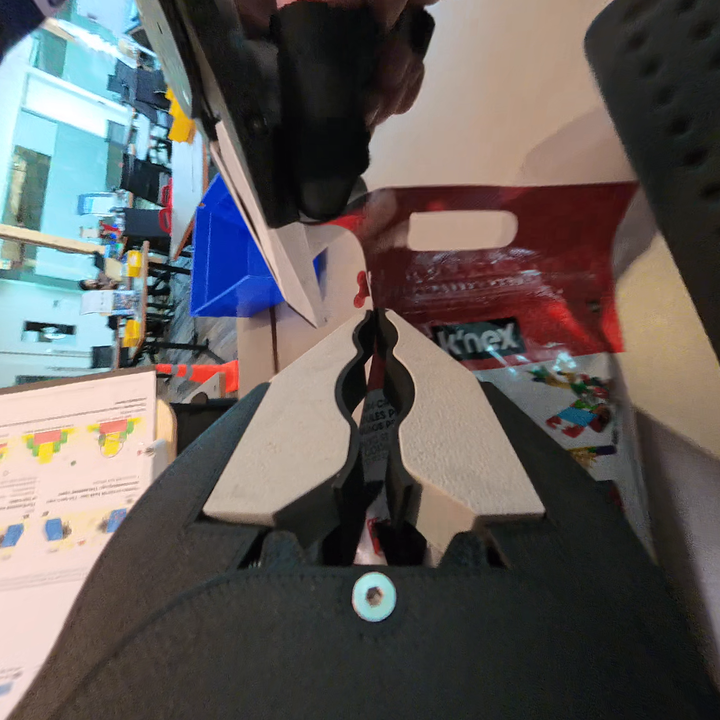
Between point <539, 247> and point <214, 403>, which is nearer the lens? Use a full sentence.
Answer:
Looking at point <214, 403> and point <539, 247>, what sits nearer the lens is point <539, 247>.
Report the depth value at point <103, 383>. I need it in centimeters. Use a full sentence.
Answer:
From the lens, point <103, 383> is about 48.3 cm away.
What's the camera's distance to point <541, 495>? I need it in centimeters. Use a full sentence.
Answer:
Measured from the camera, point <541, 495> is 6.6 cm away.
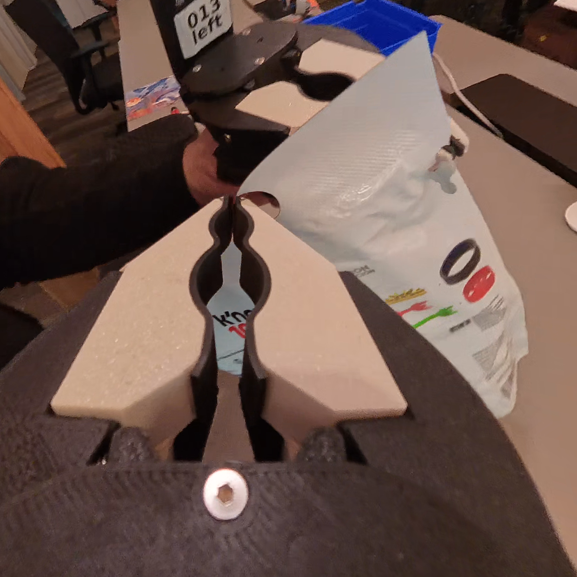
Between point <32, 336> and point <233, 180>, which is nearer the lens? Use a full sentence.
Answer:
Looking at point <233, 180> and point <32, 336>, what sits nearer the lens is point <233, 180>.
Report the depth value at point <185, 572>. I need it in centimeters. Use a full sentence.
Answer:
From the lens, point <185, 572> is about 4.7 cm away.
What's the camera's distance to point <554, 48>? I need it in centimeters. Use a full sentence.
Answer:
Measured from the camera, point <554, 48> is 201.0 cm away.
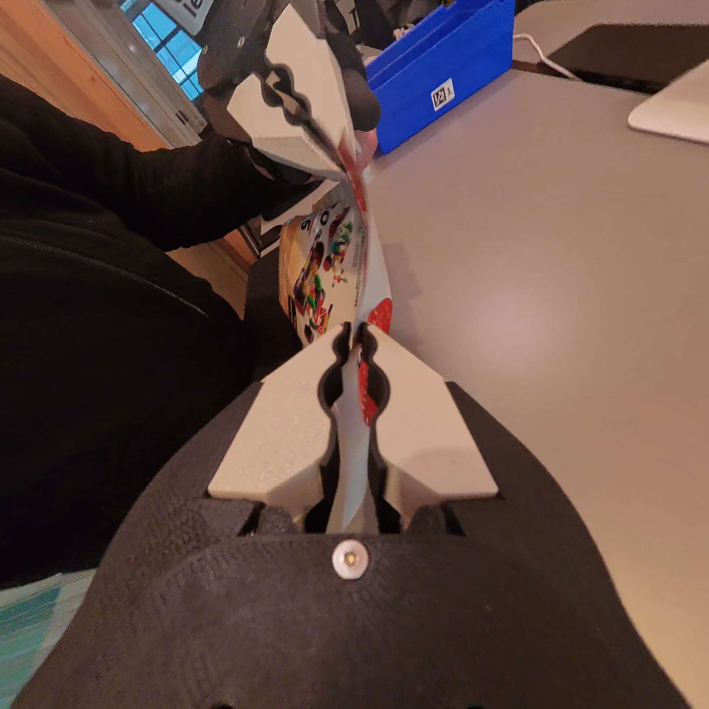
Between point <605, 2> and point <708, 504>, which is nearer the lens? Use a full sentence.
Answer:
Looking at point <708, 504> and point <605, 2>, what sits nearer the lens is point <708, 504>.
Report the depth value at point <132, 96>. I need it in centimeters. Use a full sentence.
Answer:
From the lens, point <132, 96> is about 354.0 cm away.
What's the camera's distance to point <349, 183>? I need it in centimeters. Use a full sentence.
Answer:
Measured from the camera, point <349, 183> is 14.5 cm away.
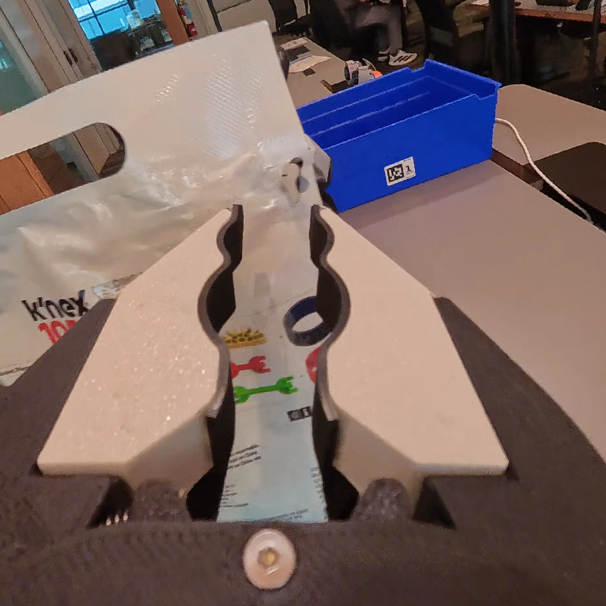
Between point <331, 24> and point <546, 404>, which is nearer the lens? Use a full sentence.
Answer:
Looking at point <546, 404> and point <331, 24>, what sits nearer the lens is point <546, 404>.
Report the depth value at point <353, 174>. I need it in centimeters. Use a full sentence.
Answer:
From the lens, point <353, 174> is about 57.8 cm away.
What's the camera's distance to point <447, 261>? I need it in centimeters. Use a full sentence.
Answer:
Measured from the camera, point <447, 261> is 48.5 cm away.
